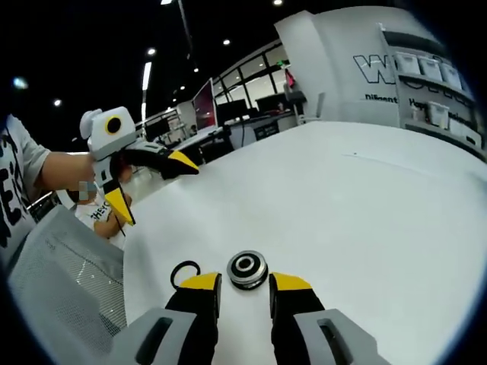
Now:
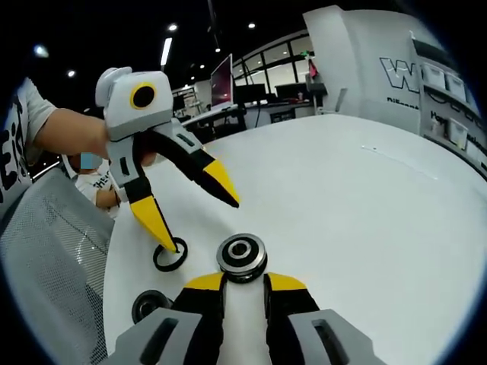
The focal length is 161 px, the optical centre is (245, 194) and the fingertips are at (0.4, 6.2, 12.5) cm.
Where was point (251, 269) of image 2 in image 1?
[256, 278]
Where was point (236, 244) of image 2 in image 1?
[241, 259]
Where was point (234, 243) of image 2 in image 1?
[240, 259]
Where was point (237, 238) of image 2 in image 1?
[241, 254]
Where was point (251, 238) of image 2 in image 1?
[253, 253]
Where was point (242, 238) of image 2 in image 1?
[246, 254]
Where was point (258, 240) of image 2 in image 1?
[258, 254]
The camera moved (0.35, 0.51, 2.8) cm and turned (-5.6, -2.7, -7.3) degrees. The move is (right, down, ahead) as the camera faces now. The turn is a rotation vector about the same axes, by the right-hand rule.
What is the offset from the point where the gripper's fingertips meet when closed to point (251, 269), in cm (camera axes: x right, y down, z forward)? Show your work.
Same point in image 1: (256, 278)
Lens distortion: too large to triangulate
Depth by eye ≈ 11.4 cm
Right of the camera ≈ 0.5 cm
Down from the camera ≈ 5.8 cm
From the fingertips = (right, down, depth) - fingertips = (0.5, 5.8, 11.4) - (0.4, 6.2, 12.5) = (0.1, -0.4, -1.1) cm
If I closed now, would that point be between the fingertips? yes
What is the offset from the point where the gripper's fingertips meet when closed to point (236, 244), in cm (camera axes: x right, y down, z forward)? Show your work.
Same point in image 1: (241, 259)
Lens distortion: small
Without the rotation = (241, 259) rotated by (5.6, 2.7, 7.3) degrees = (242, 241)
Shift in x = 242 - 236 = 6 px, too small to triangulate
Depth by eye ≈ 13.4 cm
Right of the camera = (x - centre x) · depth / focal length = (236 - 245) · 13.4 / 161 = -0.7 cm
Down from the camera = (y - centre y) · depth / focal length = (244 - 194) · 13.4 / 161 = 4.2 cm
From the fingertips = (right, down, depth) - fingertips = (-0.7, 4.2, 13.4) - (0.4, 6.2, 12.5) = (-1.1, -2.0, 0.9) cm
If I closed now, would that point be between the fingertips? no
